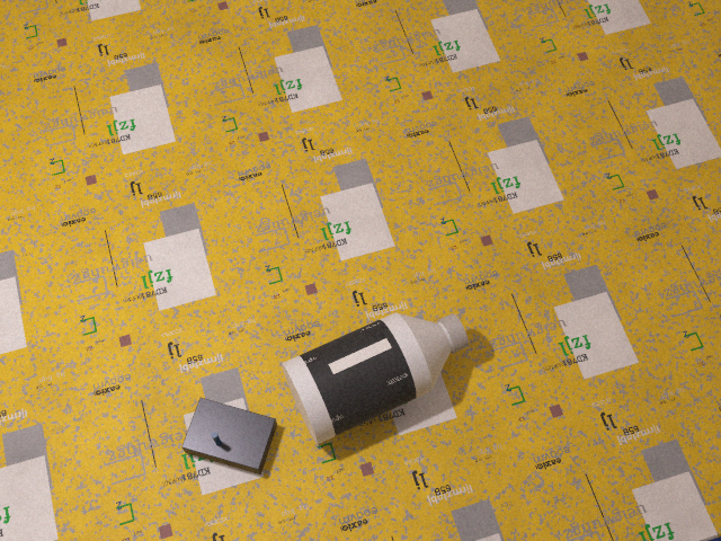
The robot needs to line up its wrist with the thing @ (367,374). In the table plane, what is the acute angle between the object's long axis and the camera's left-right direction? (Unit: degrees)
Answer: 26
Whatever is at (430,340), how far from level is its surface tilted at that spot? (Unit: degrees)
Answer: 39
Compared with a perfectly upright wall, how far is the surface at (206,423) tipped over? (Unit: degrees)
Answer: 90
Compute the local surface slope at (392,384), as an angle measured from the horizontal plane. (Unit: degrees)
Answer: 45
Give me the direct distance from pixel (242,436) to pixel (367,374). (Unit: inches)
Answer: 4.5
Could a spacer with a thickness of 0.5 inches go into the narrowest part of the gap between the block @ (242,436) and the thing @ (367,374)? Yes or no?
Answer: Yes.
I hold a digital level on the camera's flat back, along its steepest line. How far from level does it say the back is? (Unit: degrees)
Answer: 24
